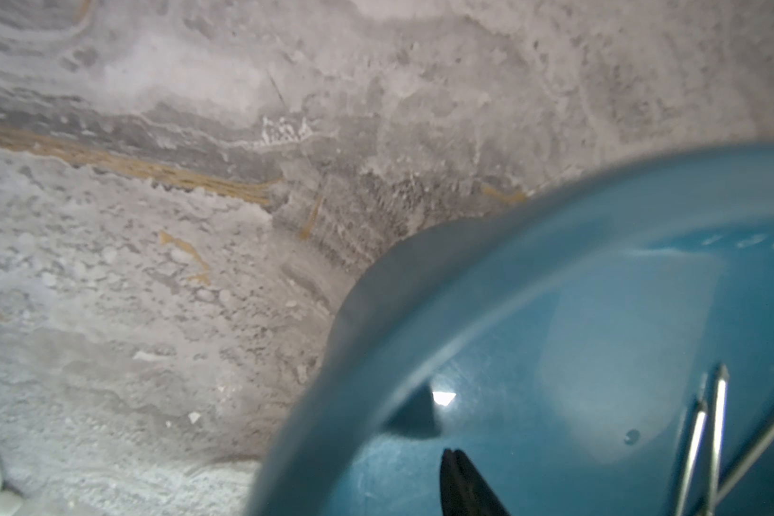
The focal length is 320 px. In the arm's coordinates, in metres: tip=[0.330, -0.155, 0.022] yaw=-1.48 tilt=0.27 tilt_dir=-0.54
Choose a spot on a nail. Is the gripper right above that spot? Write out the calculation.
Nail: at (690, 458)
Where the gripper would land: (376, 456)
Offset right in the image: about 0.117 m
Offset up in the image: about -0.018 m
Image right, in the arm's axes = (cos(yaw), sin(yaw)) = (cos(-1.48), sin(-1.48)) = (0.091, -0.996)
Image up, in the arm's axes = (-sin(yaw), cos(yaw)) = (0.996, 0.091)
Move = offset right * image right + offset up * image up = 0.117 * (0.091, -0.996) + (-0.018) * (0.996, 0.091) = (-0.007, -0.118) m
Target = tip + move = (0.330, -0.155) + (-0.007, -0.118) = (0.323, -0.273) m
Length of the move = sqrt((-0.007)^2 + (-0.118)^2) = 0.118 m
Lined up (within 0.02 m)? 0.118 >= 0.02, so no
